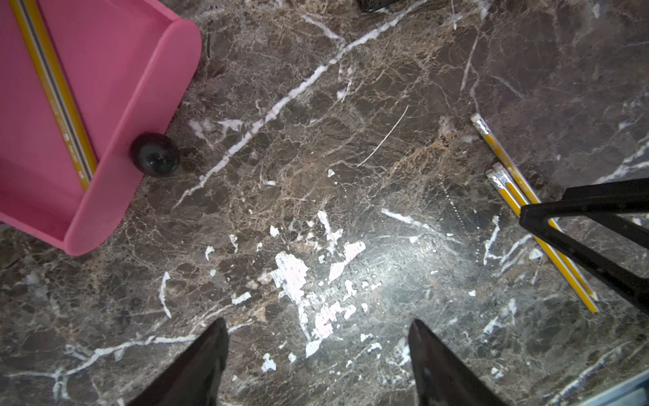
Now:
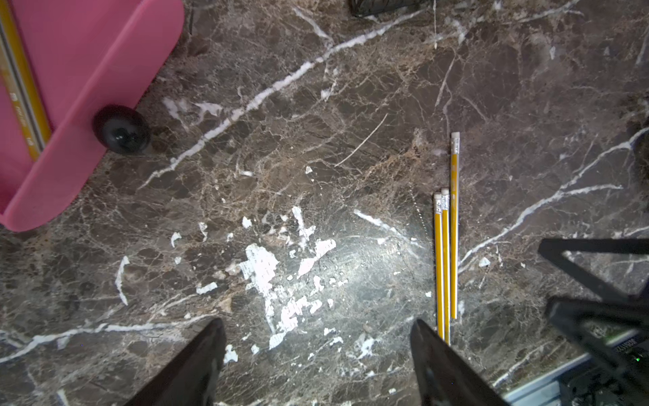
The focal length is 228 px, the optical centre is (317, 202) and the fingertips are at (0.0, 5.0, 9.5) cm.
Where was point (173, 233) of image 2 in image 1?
[207, 247]
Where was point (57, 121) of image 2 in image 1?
[101, 154]
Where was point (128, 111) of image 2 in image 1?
[159, 136]
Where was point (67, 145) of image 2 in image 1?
[110, 174]
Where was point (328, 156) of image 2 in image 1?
[349, 156]
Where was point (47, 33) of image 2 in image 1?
[89, 77]
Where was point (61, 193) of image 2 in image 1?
[109, 218]
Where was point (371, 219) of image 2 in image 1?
[401, 217]
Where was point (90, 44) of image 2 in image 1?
[124, 81]
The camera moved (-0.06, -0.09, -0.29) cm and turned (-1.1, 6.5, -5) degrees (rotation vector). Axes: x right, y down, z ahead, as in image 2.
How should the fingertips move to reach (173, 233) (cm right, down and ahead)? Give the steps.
In image 1: (207, 247)
Lens distortion: small
Without the rotation = (207, 247) rotated by (1.1, -6.5, 5) degrees = (170, 234)
Parallax in x = 170 − 173 = -3 px, too small to triangulate
Estimated depth ≈ 19.8 cm
Right of the camera ≈ -12.5 cm
Down from the camera ≈ 2.5 cm
Offset = (right, down, depth) − fingertips = (-12.5, 2.5, 19.8) − (0.0, 5.0, 9.5) = (-12.5, -2.5, 10.3) cm
Between the fingers? no
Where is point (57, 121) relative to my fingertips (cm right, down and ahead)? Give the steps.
In image 1: (101, 154)
Lens distortion: small
Without the rotation = (101, 154) rotated by (1.1, -6.5, 5) degrees = (51, 121)
Parallax in x = 51 − 57 = -6 px, too small to triangulate
Estimated depth ≈ 16.5 cm
Right of the camera ≈ -18.9 cm
Down from the camera ≈ -5.5 cm
Offset = (right, down, depth) − fingertips = (-18.9, -5.5, 16.5) − (0.0, 5.0, 9.5) = (-18.9, -10.5, 7.0) cm
Between the fingers? no
